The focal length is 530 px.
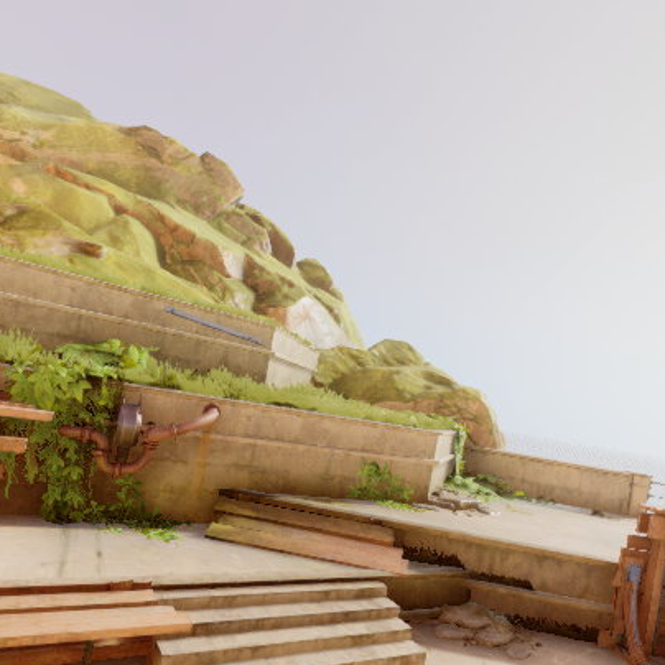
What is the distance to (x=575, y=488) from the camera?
42.9 feet

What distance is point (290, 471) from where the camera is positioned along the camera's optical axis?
27.9 ft

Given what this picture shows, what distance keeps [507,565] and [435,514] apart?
159 centimetres

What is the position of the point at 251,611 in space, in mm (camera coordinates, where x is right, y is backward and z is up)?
(-892, -5467, -3076)

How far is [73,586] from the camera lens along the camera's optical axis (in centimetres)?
489

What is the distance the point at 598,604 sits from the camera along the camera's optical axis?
7.28m

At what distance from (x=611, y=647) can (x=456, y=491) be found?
12.7ft

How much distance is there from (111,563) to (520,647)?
5.35 m

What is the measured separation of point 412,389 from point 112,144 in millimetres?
14223

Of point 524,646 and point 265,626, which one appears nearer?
point 265,626

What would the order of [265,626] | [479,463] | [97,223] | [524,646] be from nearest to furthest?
[265,626] → [524,646] → [479,463] → [97,223]

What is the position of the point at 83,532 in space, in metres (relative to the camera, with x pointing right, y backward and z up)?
(-3.20, -6.59, -2.60)

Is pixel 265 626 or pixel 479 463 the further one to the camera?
pixel 479 463

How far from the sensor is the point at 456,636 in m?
6.60

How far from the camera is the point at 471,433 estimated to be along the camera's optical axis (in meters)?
13.7

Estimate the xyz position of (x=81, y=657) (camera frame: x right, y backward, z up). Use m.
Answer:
(-2.30, -4.55, -2.99)

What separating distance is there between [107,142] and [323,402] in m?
15.2

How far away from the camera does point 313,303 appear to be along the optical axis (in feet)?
64.2

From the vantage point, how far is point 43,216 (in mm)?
12201

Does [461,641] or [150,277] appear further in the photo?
[150,277]

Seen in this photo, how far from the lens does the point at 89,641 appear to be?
14.7 feet

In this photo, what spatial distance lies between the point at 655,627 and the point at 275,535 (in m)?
5.72

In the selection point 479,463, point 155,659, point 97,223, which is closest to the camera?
point 155,659
